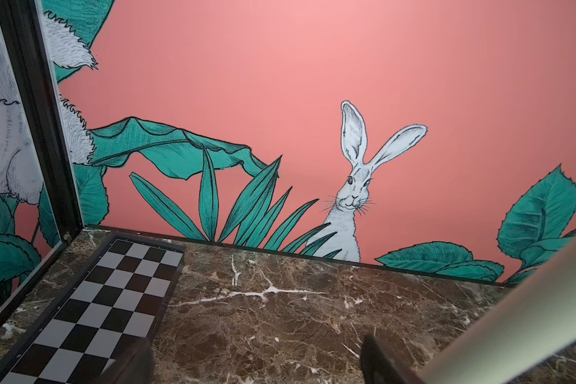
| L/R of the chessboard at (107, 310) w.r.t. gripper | left |
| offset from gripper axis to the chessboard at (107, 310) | left 0.183 m and down 0.152 m |
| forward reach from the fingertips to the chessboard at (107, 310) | 0.156 m |
